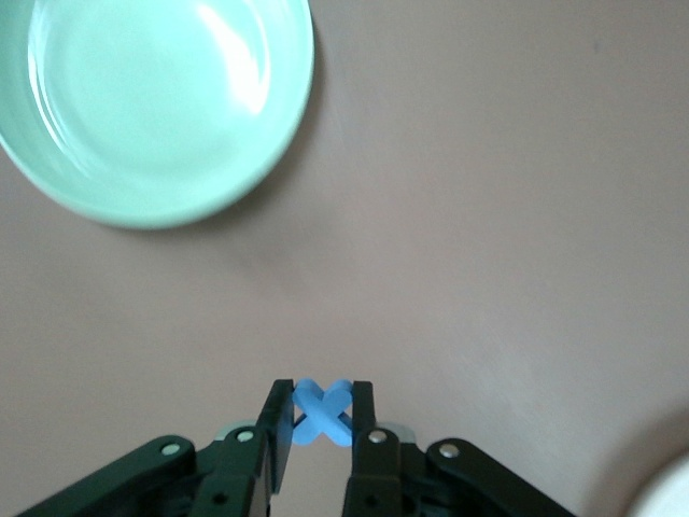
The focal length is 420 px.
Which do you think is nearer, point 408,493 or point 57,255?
point 408,493

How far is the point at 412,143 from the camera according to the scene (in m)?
0.26

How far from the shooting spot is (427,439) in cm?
27.2

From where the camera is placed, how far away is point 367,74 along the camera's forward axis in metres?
0.26

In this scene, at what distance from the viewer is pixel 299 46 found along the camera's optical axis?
0.24 m

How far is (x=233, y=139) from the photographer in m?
0.26

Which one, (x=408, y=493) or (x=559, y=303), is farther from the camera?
(x=559, y=303)

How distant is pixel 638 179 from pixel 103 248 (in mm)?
344

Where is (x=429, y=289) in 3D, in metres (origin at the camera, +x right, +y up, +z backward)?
(0.052, -0.017, -0.266)

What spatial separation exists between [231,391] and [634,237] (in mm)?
276

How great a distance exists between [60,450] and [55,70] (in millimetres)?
248

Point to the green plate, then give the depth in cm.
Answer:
[151, 107], 26.0 cm

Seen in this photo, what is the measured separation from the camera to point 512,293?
26.4cm

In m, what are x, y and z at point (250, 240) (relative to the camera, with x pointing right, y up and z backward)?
(-0.062, 0.014, -0.267)

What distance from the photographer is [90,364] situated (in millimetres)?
275

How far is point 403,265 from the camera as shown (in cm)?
26.5

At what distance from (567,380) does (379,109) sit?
8.29 inches
